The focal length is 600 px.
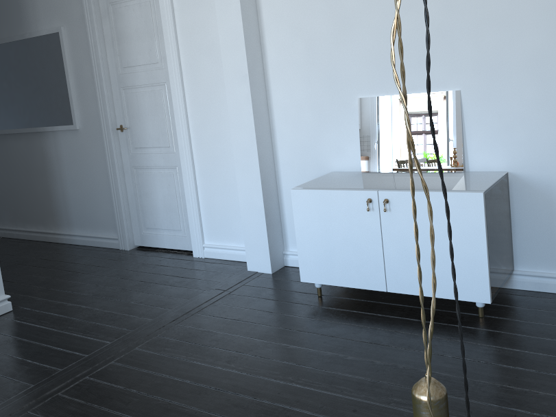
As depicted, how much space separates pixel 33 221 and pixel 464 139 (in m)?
4.65

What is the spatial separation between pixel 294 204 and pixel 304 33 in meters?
1.22

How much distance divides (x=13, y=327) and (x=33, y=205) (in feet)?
8.32

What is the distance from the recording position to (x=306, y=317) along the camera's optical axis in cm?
371

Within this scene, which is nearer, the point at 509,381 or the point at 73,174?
the point at 509,381

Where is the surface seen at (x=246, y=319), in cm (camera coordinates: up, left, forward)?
(-67, 19, 378)

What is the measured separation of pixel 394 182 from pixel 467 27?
387 centimetres

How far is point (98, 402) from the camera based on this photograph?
3.01 metres

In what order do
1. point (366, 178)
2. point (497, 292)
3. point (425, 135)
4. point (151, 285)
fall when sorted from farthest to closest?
point (366, 178) → point (497, 292) → point (151, 285) → point (425, 135)

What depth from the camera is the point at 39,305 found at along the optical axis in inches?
176

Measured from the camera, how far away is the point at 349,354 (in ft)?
10.4

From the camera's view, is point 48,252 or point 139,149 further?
point 48,252

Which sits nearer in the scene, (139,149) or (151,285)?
(151,285)

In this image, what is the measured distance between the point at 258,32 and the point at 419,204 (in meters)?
1.82

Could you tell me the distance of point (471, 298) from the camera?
3.34 metres

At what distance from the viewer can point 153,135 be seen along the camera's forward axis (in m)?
5.24

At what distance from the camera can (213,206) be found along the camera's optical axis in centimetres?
498

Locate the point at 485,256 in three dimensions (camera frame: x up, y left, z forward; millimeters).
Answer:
(-254, -1104, 3233)

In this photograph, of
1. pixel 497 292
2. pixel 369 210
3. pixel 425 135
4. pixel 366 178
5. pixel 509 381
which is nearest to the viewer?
pixel 509 381

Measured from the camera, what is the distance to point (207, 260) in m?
5.05

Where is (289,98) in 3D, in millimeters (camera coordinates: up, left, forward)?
(797, -84, 4317)

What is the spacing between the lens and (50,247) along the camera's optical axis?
239 inches

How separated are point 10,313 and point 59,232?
1911 mm
